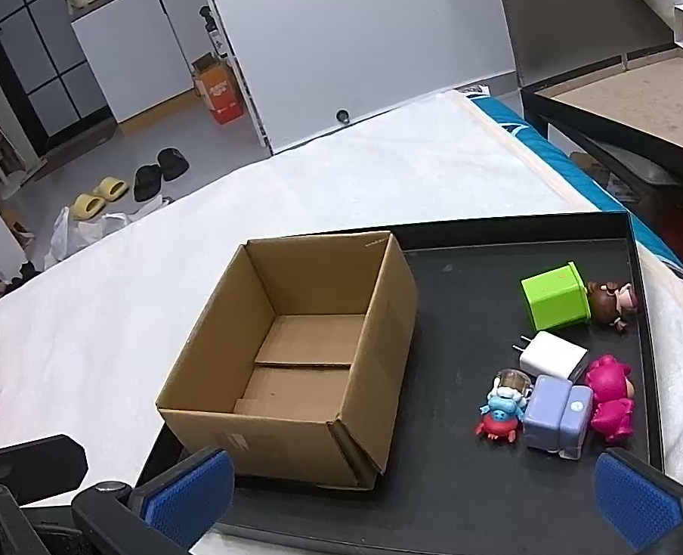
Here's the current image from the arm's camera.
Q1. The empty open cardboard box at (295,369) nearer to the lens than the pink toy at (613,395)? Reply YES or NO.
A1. NO.

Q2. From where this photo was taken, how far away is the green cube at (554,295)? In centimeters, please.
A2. ~42.9 cm.

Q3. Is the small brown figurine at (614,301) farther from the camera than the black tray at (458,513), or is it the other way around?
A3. The small brown figurine.

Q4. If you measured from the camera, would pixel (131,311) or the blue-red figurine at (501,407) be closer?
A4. The blue-red figurine at (501,407).

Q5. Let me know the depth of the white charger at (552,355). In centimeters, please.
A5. ~41.8 cm.

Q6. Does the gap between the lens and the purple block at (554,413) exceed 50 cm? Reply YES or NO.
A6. NO.

